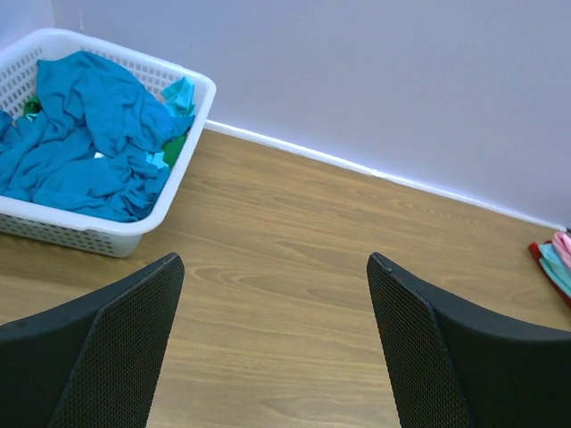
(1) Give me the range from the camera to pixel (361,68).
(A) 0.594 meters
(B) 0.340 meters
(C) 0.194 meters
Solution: A
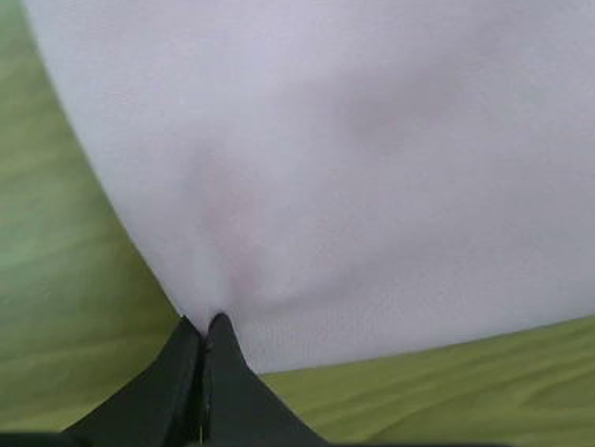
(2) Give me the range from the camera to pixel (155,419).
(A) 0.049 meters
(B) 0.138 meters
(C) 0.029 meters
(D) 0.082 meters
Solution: D
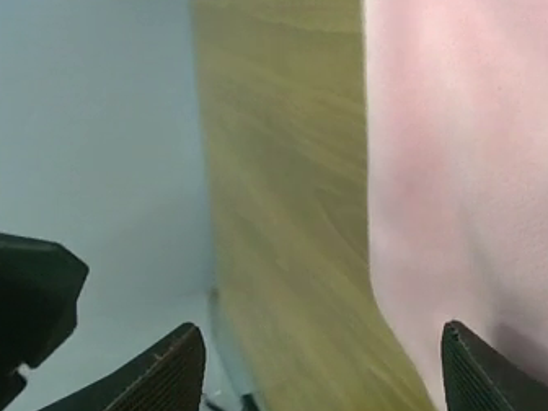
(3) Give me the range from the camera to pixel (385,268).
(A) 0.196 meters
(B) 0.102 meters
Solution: A
